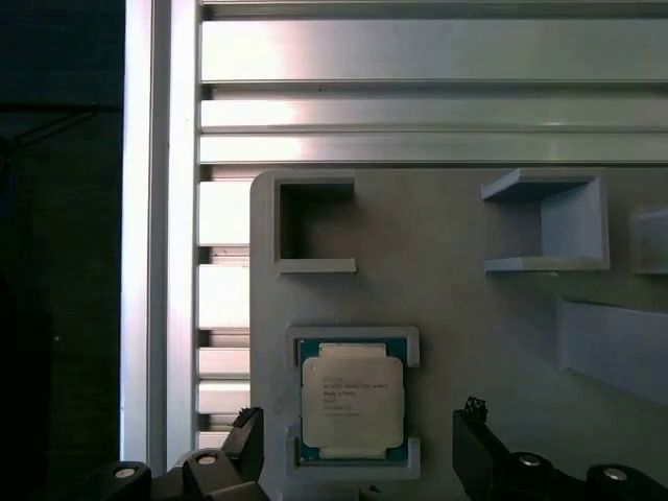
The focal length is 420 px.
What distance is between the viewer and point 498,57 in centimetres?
19.9

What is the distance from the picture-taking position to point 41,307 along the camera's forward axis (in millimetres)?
1044

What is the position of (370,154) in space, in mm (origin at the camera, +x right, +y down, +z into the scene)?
(18, -49, 199)

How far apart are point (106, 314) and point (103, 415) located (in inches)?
9.98

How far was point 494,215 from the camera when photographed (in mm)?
191

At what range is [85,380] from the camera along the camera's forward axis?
40.63 inches

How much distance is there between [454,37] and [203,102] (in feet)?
0.417

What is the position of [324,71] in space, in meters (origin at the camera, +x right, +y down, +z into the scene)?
(-0.004, -0.090, 0.201)

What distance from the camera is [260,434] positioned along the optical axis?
14.2 centimetres

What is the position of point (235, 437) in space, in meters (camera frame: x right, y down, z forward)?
(-0.030, 0.056, 0.126)

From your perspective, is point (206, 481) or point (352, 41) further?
point (352, 41)

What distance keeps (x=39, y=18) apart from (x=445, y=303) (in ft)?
4.496

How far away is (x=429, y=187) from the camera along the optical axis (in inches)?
7.57

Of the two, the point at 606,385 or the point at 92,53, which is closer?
the point at 606,385

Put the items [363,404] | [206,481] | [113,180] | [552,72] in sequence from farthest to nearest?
[113,180] > [552,72] > [363,404] > [206,481]

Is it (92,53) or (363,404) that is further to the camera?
(92,53)

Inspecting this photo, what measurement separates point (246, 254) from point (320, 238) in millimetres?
38

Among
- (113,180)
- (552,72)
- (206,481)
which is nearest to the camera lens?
(206,481)

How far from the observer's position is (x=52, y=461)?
3.374 ft

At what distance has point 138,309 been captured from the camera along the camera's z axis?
0.649 ft

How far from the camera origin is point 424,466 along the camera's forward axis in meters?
0.188

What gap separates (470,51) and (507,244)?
96mm
